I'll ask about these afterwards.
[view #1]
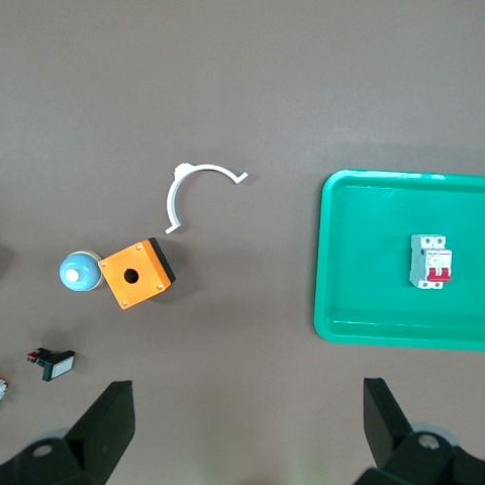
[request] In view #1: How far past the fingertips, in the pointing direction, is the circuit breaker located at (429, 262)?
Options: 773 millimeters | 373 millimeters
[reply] 373 millimeters
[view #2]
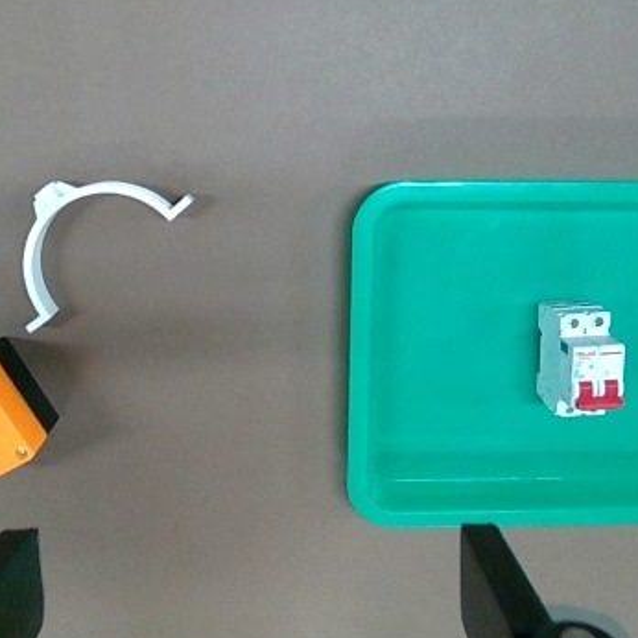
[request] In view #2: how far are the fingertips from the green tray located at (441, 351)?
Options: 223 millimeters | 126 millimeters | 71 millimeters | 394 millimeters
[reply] 394 millimeters
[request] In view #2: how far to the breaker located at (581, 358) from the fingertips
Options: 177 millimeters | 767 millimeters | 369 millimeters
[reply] 369 millimeters
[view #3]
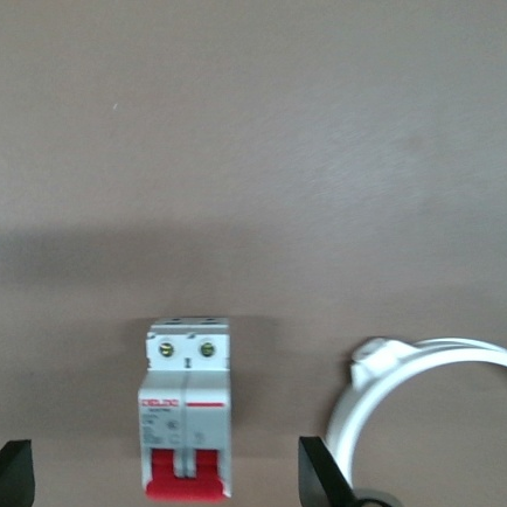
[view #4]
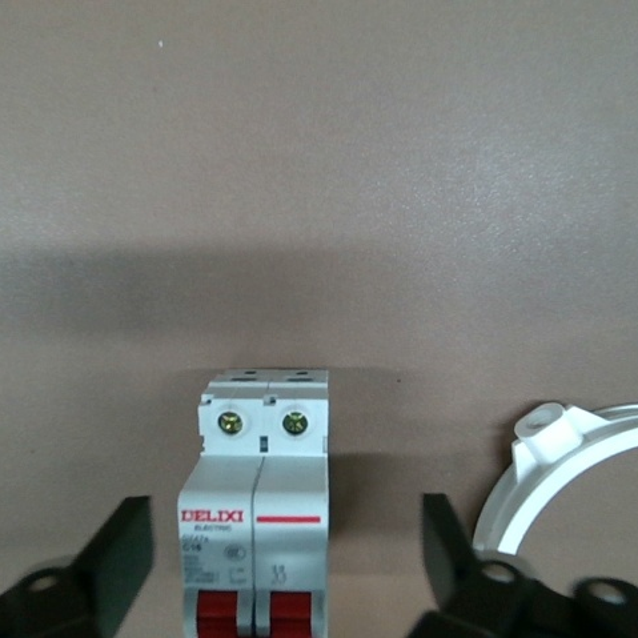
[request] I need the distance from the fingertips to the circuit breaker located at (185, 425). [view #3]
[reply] 16 millimeters.
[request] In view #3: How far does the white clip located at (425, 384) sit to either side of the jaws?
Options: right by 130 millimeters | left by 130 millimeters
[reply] right by 130 millimeters
